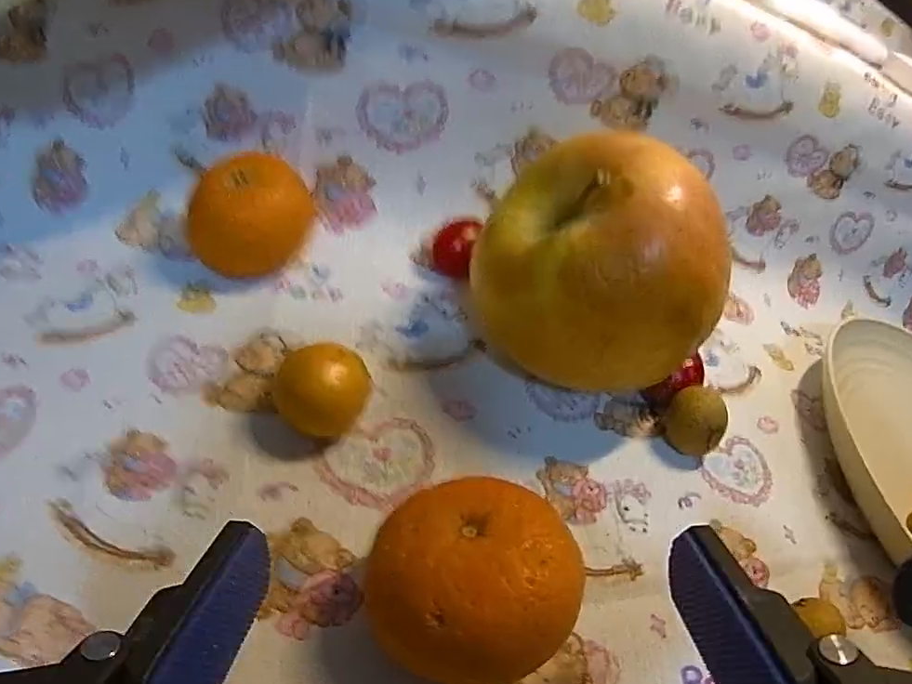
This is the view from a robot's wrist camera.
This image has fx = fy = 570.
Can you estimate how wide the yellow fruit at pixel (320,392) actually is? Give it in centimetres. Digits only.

2.7

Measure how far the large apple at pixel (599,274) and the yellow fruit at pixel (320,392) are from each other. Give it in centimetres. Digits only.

8.3

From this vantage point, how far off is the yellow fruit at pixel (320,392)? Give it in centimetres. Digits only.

15.5

